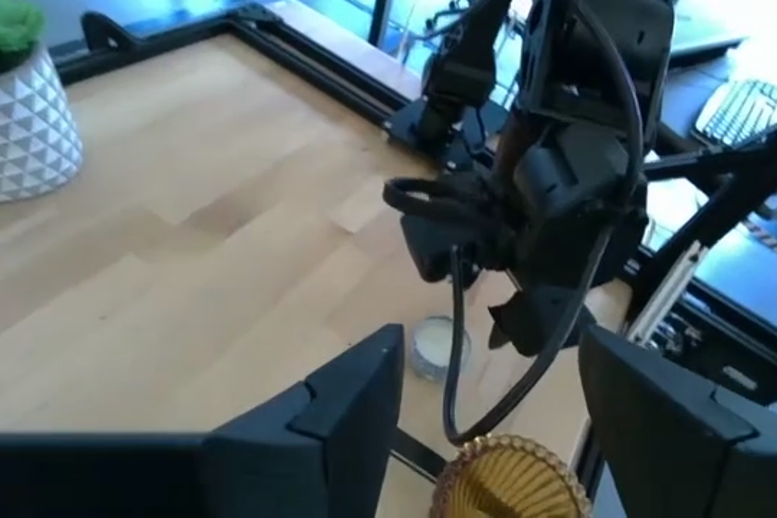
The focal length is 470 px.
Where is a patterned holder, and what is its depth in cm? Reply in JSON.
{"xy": [32, 143], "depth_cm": 41.7}
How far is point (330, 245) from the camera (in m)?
0.527
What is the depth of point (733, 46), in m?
1.163
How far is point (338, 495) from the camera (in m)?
0.064
